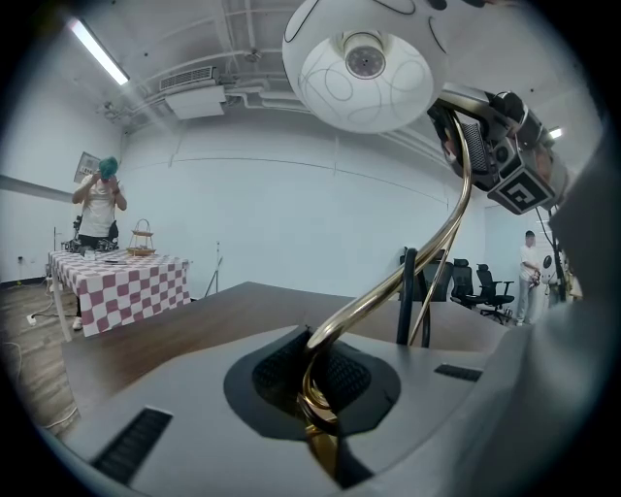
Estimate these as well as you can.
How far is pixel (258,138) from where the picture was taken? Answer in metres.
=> Roughly 1.74 m.
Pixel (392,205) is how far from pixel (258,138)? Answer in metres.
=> About 2.20 m.
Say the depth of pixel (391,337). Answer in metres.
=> About 0.34 m.
